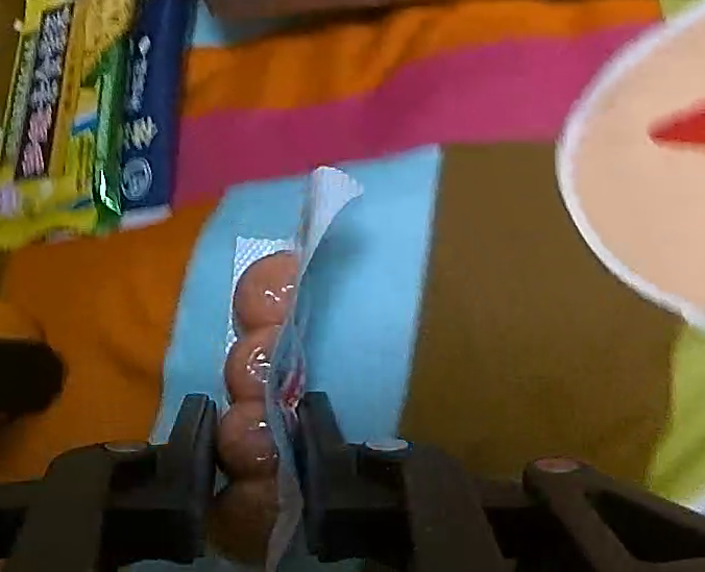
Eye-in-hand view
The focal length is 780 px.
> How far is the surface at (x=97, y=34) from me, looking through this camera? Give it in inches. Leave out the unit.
10.4
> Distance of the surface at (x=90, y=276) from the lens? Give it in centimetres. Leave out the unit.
23.2
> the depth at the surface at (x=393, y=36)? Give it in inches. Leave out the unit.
9.4
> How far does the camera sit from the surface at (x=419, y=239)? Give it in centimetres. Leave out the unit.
20.0
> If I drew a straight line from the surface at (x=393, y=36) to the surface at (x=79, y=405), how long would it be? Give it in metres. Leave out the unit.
0.148
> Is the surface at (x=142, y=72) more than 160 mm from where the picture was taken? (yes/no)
Yes
